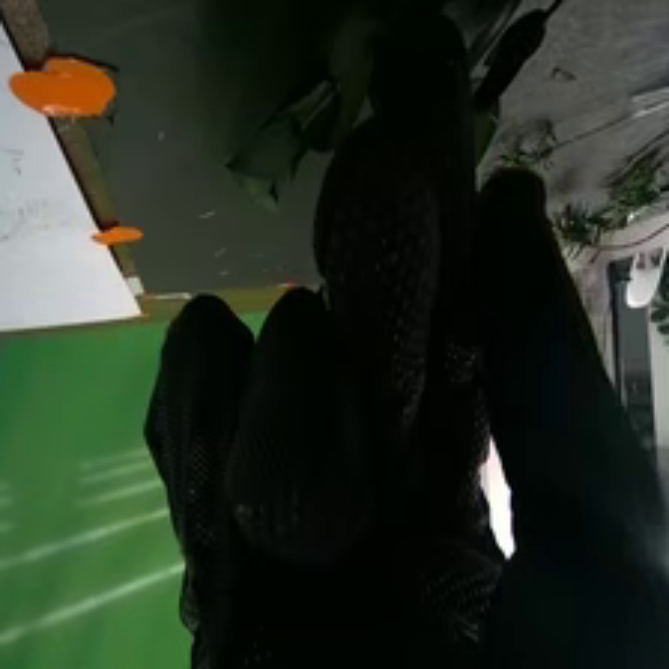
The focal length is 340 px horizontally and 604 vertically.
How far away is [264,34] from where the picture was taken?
0.256ft

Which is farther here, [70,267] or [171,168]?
[70,267]

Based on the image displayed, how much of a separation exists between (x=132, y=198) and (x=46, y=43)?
61 mm

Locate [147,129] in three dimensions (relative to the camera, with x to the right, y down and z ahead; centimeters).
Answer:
(-5.5, -3.3, 9.7)

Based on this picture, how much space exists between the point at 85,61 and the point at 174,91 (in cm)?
1.9

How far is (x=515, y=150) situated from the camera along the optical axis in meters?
0.144

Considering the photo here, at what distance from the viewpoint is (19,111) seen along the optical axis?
0.083 metres

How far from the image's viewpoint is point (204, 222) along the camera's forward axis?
0.158 m

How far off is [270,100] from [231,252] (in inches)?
4.45

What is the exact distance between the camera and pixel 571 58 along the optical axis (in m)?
0.102

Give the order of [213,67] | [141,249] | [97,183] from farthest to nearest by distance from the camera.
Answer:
1. [141,249]
2. [97,183]
3. [213,67]

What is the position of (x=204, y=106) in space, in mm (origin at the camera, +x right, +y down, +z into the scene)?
(-37, -35, 94)

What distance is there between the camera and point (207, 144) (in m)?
0.109

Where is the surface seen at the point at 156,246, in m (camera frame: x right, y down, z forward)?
(-0.093, -0.025, 0.172)

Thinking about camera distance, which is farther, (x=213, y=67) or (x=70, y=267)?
(x=70, y=267)

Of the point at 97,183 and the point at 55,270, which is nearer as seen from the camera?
the point at 97,183

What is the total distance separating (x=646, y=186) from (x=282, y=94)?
0.236m

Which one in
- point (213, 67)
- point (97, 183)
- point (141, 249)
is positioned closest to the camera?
point (213, 67)

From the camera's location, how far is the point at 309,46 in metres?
0.083

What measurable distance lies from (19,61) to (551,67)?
0.140 meters

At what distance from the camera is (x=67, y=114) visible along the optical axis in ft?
0.288

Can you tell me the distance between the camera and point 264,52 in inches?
3.25
